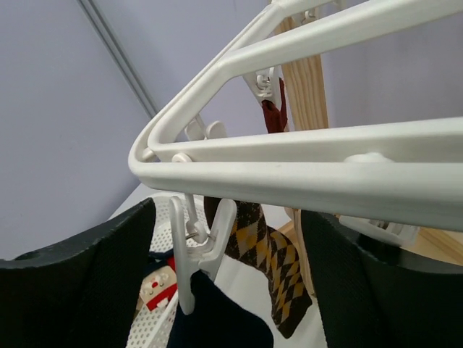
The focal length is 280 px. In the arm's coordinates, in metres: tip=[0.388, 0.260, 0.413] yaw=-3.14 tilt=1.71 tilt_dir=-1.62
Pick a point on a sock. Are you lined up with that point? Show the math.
Sock: pixel (192, 333)
Going straight down, the gripper lands at: (227, 207)
Error right in the picture ~ -0.025 m
Error up in the picture ~ -0.050 m
Picture right, in the arm's axes = (cos(yaw), sin(yaw)) = (cos(-3.14), sin(-3.14)) = (-1.000, -0.002)
Picture up, in the arm's axes = (-sin(yaw), cos(yaw)) = (0.002, -1.000)
Move = error right * picture right + error up * picture up = -0.025 * (-1.000, -0.002) + (-0.050) * (0.002, -1.000) = (0.025, 0.050) m
New position = tip + move = (0.388, 0.260) + (0.025, 0.050) = (0.413, 0.310) m
Distance to move = sqrt(0.025**2 + 0.050**2) = 0.056 m
Lined up (within 0.02 m)? 0.056 >= 0.02, so no
